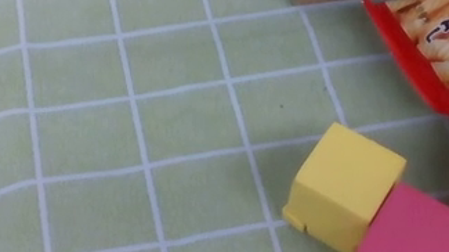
Operator: Is a left pan the correct fix for the pink cube located at (412, 249) being off-centre? Format: JSON
Robot: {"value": "no"}
Operator: From the camera's spot, on which side of the pink cube located at (412, 249) should I tell someone to look for the yellow cube located at (344, 180), left or right? Format: JSON
Robot: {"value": "left"}
